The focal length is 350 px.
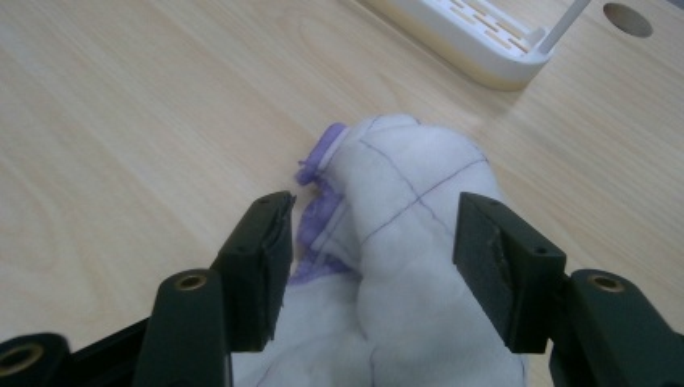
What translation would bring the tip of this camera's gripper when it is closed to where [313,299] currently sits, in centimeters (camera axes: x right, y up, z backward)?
(-2.0, -3.6, -2.7)

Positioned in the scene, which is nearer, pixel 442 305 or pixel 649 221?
pixel 442 305

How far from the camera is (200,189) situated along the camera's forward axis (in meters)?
0.166

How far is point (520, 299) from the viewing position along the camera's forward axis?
7.0 cm

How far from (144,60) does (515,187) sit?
0.731ft

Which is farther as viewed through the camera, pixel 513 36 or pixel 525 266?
pixel 513 36

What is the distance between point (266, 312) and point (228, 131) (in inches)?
5.22

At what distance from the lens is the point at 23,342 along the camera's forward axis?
0.053 meters

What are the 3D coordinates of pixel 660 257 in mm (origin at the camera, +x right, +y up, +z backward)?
(183, -37, -200)

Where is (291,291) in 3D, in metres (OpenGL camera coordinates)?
(-0.020, -0.039, -0.142)

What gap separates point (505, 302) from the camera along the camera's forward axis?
0.241ft

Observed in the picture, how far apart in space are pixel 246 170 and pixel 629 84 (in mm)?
302

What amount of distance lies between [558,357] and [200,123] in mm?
177

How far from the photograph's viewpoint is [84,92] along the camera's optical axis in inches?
7.00

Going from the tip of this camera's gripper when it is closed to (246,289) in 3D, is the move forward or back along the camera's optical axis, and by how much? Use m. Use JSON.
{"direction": "back", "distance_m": 0.044}

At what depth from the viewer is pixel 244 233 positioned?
0.250 ft

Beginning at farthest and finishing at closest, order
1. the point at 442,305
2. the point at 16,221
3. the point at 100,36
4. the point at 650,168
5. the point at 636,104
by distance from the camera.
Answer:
1. the point at 636,104
2. the point at 650,168
3. the point at 100,36
4. the point at 16,221
5. the point at 442,305

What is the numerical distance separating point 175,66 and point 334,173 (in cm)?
11.8

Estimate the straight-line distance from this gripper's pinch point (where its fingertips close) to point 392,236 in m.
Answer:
0.012

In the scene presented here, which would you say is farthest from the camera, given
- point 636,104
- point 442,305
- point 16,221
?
point 636,104

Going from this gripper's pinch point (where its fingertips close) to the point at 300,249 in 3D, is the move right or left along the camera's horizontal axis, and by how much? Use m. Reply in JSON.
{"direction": "left", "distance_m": 0.027}

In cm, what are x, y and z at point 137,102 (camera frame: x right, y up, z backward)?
(-10.6, 4.7, -18.1)

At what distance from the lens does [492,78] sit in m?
0.231

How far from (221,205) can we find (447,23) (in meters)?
0.183

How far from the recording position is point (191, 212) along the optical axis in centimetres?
16.0

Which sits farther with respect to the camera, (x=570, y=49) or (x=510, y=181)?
(x=570, y=49)

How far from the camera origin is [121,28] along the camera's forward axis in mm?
202
